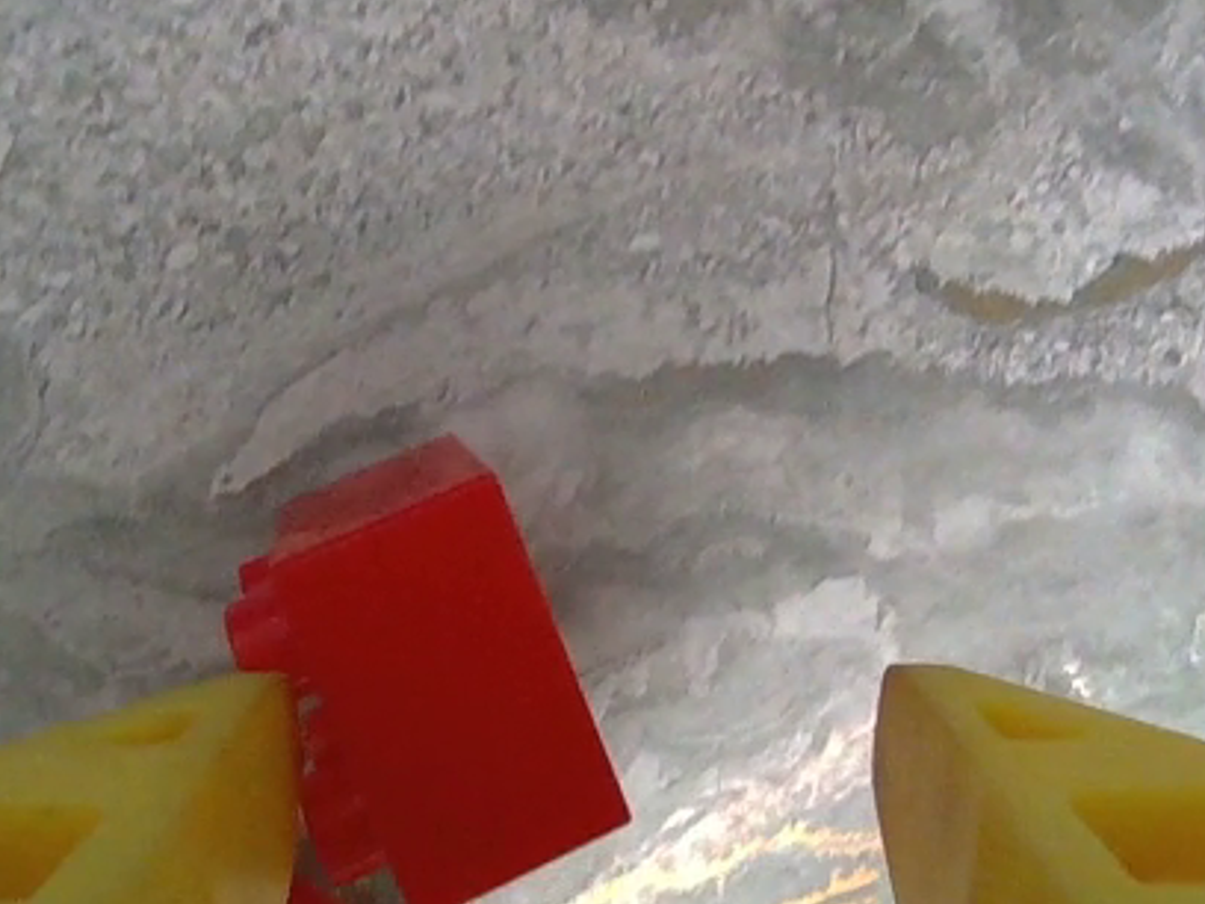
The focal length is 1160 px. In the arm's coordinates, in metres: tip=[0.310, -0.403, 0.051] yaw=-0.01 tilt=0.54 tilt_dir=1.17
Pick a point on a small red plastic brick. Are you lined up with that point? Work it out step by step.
Small red plastic brick: at (420, 666)
Where the gripper would land: (577, 725)
Error right in the picture ≈ -0.013 m
Error up in the picture ≈ 0.006 m
Picture right, in the arm's axes = (cos(yaw), sin(yaw)) = (cos(-0.01), sin(-0.01)) = (1.000, -0.010)
Picture up, in the arm's axes = (-sin(yaw), cos(yaw)) = (0.010, 1.000)
Move = error right × picture right + error up × picture up = -0.013 × (1.000, -0.010) + 0.006 × (0.010, 1.000) = (-0.013, 0.006) m
Target = tip + move = (0.310, -0.403) + (-0.013, 0.006) = (0.297, -0.397) m
Distance to move = √((-0.013)² + 0.006²) = 0.014 m
Lined up (within 0.02 m)? 0.014 < 0.02, so yes
